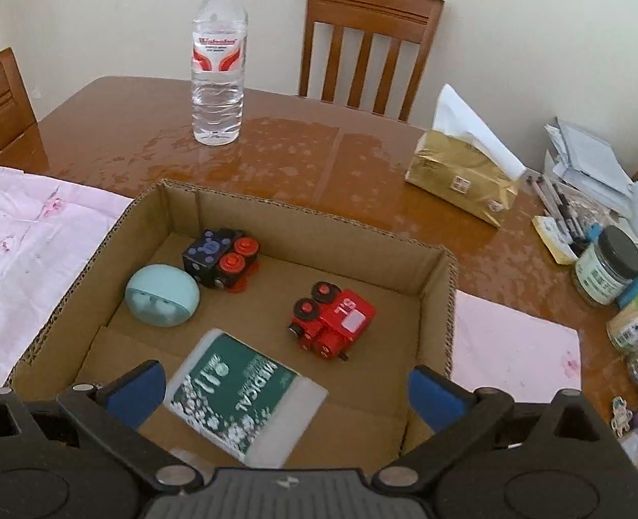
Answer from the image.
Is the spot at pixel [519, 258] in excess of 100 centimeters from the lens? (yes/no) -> No
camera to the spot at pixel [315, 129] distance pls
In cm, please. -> About 49.9 centimeters
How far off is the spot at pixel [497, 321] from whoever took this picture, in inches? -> About 13.2 inches
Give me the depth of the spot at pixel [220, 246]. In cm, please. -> About 29.3 centimeters
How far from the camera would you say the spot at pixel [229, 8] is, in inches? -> About 12.9 inches
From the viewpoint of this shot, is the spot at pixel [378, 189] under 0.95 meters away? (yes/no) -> Yes
